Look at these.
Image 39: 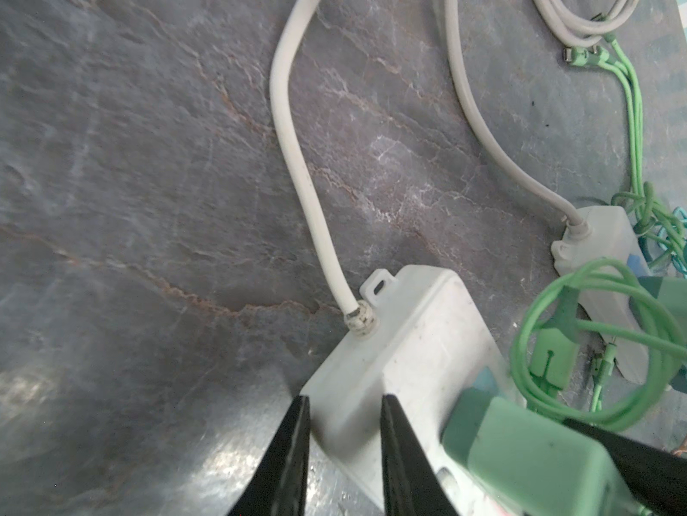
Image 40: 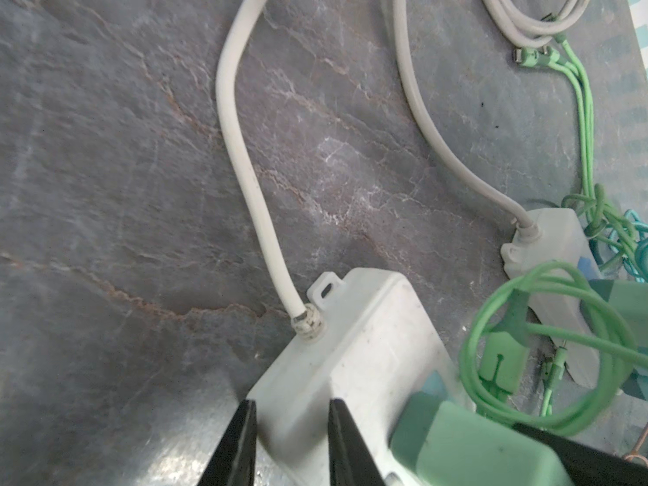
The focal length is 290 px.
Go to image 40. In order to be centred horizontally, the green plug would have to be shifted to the left.
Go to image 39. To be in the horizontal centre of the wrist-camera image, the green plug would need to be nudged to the left.
